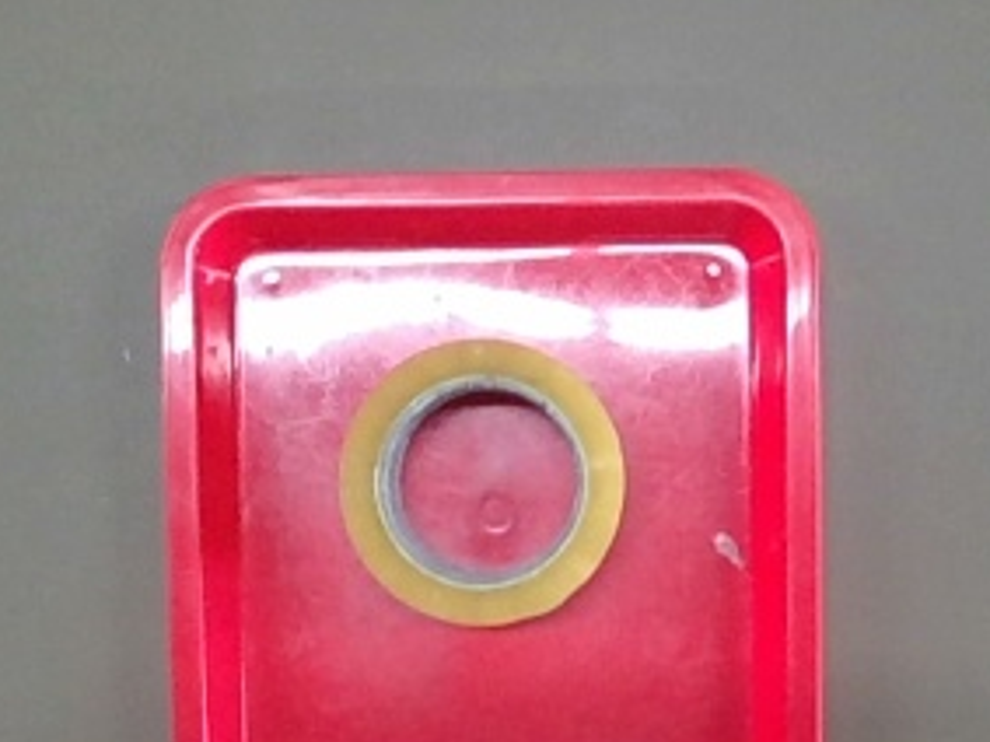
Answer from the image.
will need to grip the tape at pixel [446, 372], how wide is it
116 millimetres
Work out how far the tape at pixel [446, 372] is from the camera's viewpoint.
555 millimetres
